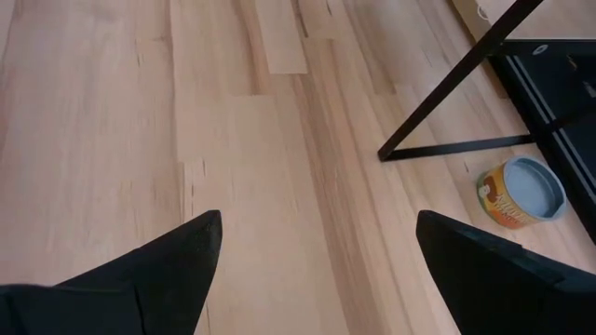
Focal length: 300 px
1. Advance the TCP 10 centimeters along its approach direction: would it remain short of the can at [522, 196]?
Yes.
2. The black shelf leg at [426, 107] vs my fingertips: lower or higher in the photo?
Higher.
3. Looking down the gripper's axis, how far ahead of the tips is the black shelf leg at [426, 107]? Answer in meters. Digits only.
0.124
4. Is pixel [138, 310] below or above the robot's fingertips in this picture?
Below.
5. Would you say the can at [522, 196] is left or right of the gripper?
right
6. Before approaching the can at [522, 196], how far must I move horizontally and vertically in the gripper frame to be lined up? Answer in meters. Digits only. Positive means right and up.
0.199, -0.064
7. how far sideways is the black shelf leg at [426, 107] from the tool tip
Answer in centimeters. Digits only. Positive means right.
8.4
